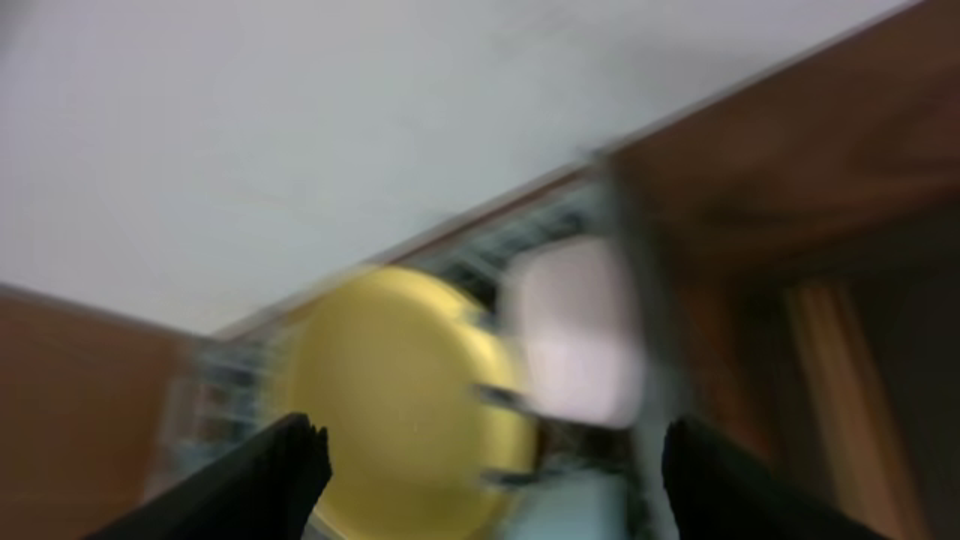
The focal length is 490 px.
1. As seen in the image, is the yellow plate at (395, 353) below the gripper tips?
no
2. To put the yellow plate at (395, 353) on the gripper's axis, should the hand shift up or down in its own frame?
down
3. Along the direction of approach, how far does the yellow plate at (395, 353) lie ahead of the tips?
209 millimetres
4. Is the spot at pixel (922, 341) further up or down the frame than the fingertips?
up
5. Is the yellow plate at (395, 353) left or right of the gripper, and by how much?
61 millimetres to the left
